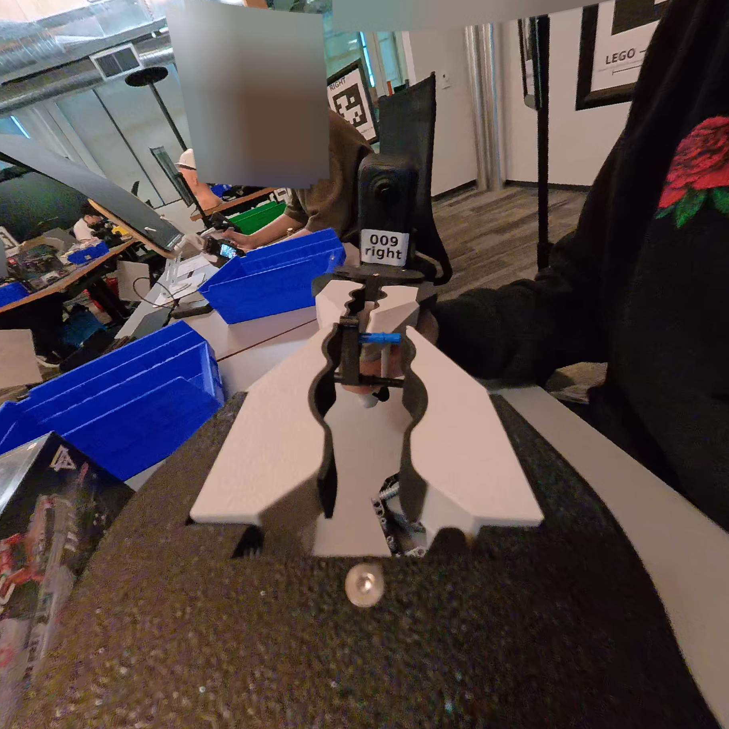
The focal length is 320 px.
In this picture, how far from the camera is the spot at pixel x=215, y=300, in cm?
It's roughly 71.7 cm from the lens.
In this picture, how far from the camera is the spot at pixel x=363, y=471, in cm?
It's roughly 33.2 cm from the lens.
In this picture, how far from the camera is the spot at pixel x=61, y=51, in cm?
It's roughly 405.5 cm from the lens.
